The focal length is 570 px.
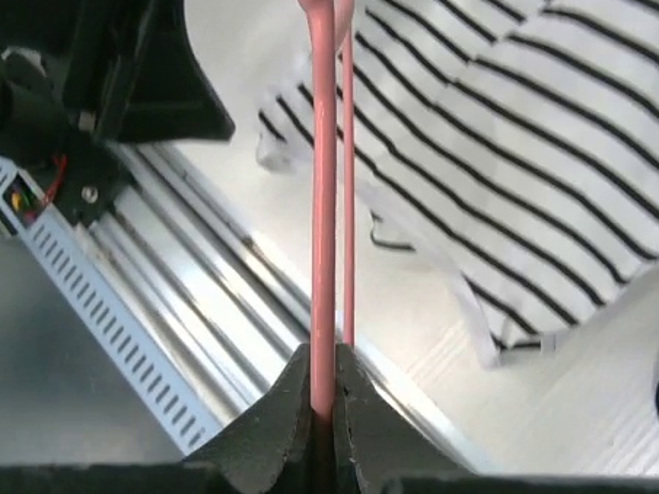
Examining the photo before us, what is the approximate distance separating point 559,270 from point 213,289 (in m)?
0.26

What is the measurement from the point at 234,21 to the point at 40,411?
370 millimetres

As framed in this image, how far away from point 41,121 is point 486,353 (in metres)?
0.40

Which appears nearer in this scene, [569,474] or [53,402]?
[569,474]

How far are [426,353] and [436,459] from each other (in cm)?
31.2

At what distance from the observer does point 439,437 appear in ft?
1.20

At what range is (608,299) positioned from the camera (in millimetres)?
285

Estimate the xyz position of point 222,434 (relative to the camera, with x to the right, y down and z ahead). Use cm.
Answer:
(-1.6, 2.8, 8.5)

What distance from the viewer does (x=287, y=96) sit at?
41.1 cm

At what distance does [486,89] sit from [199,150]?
0.800ft

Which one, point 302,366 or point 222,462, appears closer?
point 222,462

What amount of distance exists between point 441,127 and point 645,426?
0.699 feet

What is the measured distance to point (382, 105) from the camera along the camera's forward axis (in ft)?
1.27

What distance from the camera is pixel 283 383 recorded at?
107 millimetres

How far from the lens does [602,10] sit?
28.4 centimetres

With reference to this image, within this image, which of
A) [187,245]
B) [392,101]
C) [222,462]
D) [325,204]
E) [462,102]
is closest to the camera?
[222,462]

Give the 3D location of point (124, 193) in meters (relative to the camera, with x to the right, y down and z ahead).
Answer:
(-0.175, -0.046, 0.492)

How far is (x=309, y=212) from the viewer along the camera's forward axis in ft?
1.40

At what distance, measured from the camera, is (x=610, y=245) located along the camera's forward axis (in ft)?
0.92

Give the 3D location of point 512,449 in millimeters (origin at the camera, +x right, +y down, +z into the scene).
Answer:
(115, 127, 350)

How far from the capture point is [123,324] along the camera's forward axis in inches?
18.44

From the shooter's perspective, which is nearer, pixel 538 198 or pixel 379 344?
pixel 538 198

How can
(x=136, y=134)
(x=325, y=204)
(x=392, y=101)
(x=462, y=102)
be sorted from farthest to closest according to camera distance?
(x=392, y=101) → (x=462, y=102) → (x=136, y=134) → (x=325, y=204)
